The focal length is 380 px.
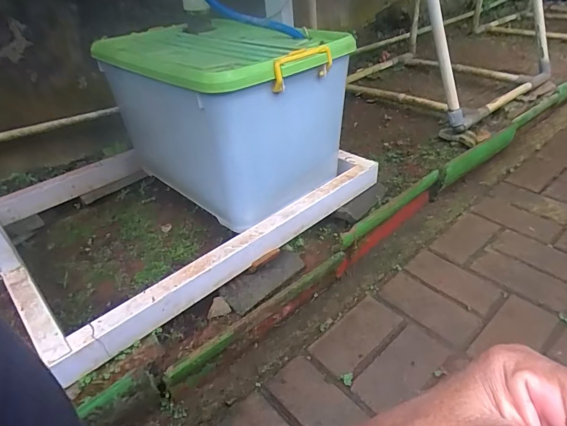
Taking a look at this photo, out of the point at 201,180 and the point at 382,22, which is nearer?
the point at 201,180

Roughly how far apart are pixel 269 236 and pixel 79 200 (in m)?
0.580

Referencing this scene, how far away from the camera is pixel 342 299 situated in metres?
0.841

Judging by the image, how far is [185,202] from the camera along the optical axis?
99.7cm

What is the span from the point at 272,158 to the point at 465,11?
6.526 ft

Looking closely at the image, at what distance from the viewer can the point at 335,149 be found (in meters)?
0.865

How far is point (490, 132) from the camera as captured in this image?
4.055 feet

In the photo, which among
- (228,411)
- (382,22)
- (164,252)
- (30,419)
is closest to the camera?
(30,419)

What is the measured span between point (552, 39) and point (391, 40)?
2.671 feet

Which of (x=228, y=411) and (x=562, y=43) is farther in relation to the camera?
(x=562, y=43)

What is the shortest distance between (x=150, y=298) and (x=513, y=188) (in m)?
1.037

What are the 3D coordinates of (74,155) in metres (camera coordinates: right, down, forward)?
(-0.622, -0.171, 1.130)

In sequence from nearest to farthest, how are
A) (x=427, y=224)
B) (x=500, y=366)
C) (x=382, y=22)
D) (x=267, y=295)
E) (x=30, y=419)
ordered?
1. (x=500, y=366)
2. (x=30, y=419)
3. (x=267, y=295)
4. (x=427, y=224)
5. (x=382, y=22)

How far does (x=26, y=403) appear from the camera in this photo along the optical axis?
0.192 m

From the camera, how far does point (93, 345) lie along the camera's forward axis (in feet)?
1.883

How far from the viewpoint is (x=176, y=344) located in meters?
0.692

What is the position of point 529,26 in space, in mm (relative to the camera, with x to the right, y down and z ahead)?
(1396, -1055, 2153)

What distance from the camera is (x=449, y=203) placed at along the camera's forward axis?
3.549 ft

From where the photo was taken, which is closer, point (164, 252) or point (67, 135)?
point (164, 252)

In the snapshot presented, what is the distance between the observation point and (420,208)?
1.060m

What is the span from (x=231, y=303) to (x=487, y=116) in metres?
1.069

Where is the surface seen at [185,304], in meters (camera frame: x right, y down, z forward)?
(-0.174, 0.163, 0.676)

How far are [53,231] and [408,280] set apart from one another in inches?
34.05
